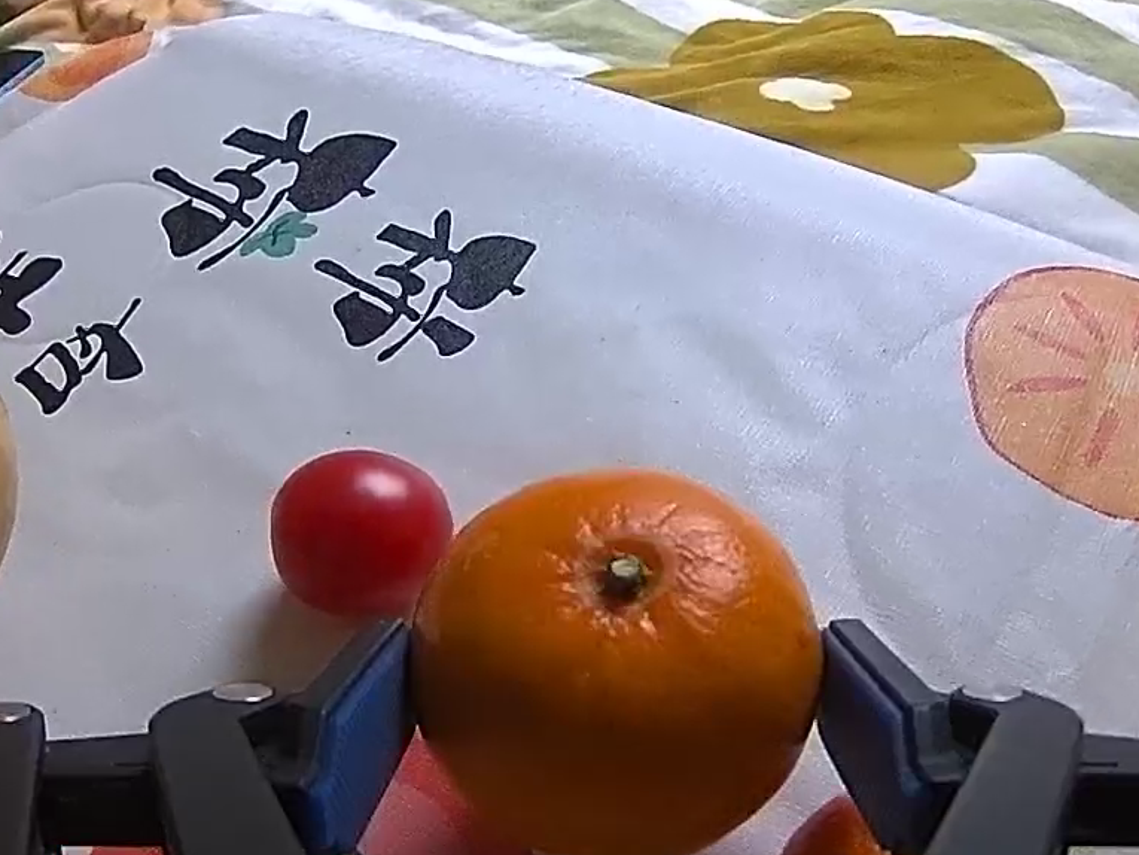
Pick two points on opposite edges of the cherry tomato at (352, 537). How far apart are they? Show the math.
True size ≈ 3.3 cm
Endpoints: (312, 610), (397, 458)
Size in the image = √((397 - 312)² + (610 - 458)²) = 174 px
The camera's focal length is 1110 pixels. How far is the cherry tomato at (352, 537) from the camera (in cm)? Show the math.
Depth = focal length · true size / size in the image = 1110 · 3.3 / 174 = 21.1 cm
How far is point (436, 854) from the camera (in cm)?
17.1
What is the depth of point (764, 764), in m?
0.12
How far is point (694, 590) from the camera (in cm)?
12.5
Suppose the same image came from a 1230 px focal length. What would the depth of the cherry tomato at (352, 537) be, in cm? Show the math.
Depth = focal length · true size / size in the image = 1230 · 3.3 / 174 = 23.3 cm
